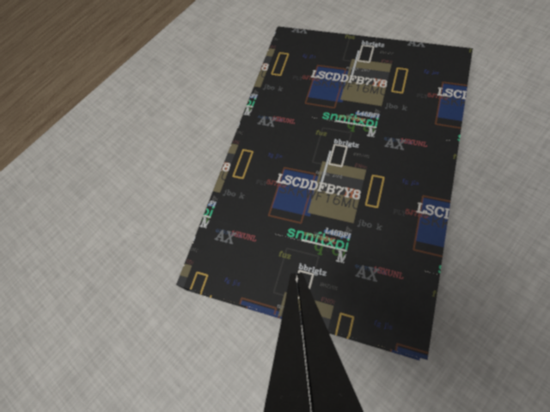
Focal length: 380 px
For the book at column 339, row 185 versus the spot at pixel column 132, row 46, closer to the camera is the book at column 339, row 185.
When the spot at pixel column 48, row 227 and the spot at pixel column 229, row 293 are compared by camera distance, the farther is the spot at pixel column 48, row 227.
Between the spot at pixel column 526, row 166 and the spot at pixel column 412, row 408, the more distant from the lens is the spot at pixel column 526, row 166.
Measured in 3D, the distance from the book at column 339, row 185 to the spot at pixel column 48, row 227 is 21.7 cm.
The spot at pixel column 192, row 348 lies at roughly 23.4 cm from the camera.
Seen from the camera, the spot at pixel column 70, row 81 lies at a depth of 154.2 cm.
